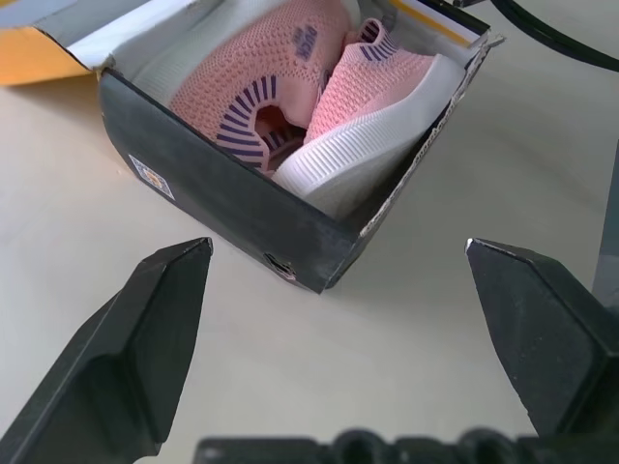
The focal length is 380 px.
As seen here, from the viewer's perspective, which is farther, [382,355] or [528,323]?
[382,355]

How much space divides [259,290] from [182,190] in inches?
2.34

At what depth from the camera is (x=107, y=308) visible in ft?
0.22

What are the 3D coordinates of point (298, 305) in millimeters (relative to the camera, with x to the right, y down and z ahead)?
(-5, 36, 186)

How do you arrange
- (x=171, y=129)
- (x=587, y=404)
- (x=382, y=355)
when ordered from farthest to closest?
(x=382, y=355)
(x=171, y=129)
(x=587, y=404)

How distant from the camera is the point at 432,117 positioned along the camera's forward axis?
0.18 meters

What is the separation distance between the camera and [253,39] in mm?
185

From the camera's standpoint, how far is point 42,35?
0.13 meters

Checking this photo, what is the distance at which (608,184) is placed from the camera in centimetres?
26.6

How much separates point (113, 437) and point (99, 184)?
6.41 inches

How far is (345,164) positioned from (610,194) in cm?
22.5

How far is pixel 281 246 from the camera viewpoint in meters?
0.15

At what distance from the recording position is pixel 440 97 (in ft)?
0.61

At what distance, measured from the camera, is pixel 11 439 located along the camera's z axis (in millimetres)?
51

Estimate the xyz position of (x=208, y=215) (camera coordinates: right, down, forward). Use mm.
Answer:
(-46, -8, 174)

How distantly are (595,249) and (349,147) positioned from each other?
0.19m

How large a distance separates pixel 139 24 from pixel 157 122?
0.05 meters

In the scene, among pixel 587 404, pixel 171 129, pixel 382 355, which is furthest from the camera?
pixel 382 355

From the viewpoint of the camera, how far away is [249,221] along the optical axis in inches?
6.09

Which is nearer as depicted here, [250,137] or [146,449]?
[146,449]

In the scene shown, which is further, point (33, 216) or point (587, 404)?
point (33, 216)

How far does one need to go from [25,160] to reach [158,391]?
0.595 ft

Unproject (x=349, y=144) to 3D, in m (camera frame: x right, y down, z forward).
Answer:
(0.016, -0.035, 0.152)
